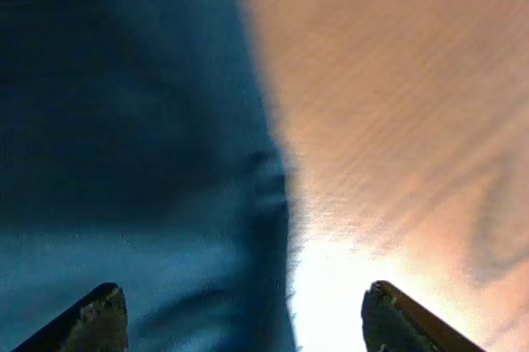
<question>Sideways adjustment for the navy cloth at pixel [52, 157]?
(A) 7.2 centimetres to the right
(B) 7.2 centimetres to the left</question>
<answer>(B) 7.2 centimetres to the left</answer>
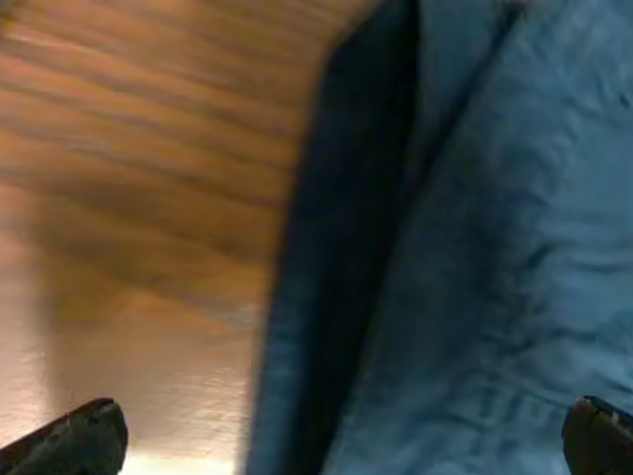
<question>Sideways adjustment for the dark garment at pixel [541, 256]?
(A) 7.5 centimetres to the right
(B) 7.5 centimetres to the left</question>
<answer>(A) 7.5 centimetres to the right</answer>
